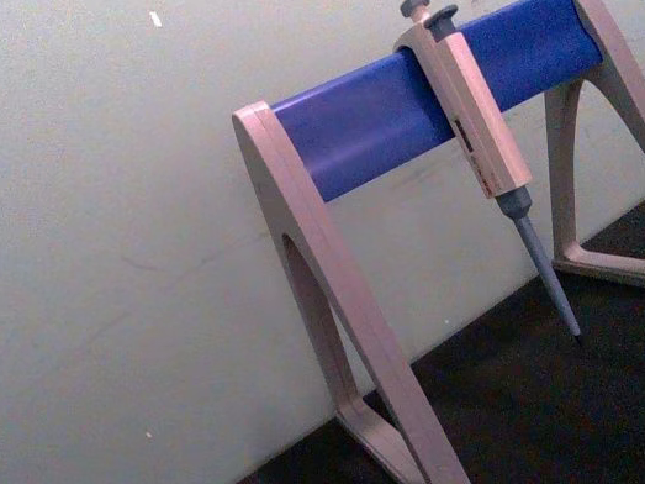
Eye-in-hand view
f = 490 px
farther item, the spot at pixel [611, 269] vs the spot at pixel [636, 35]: The spot at pixel [636, 35]
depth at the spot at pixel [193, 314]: 0.383 m
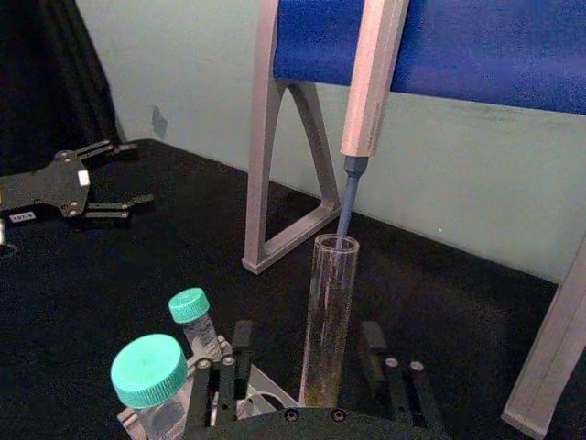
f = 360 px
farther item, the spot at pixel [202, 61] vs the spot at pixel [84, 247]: The spot at pixel [202, 61]
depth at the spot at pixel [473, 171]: 0.369 m
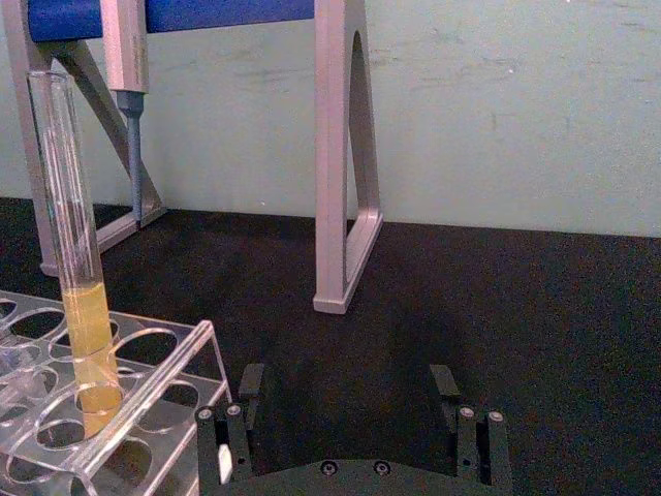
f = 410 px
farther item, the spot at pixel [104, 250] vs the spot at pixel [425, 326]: The spot at pixel [104, 250]
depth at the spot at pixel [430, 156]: 0.412 m
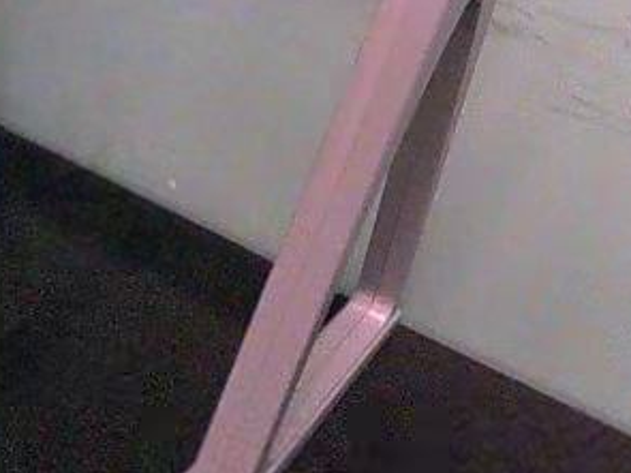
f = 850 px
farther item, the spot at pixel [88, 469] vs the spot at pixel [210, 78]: The spot at pixel [210, 78]
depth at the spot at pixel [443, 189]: 0.417 m
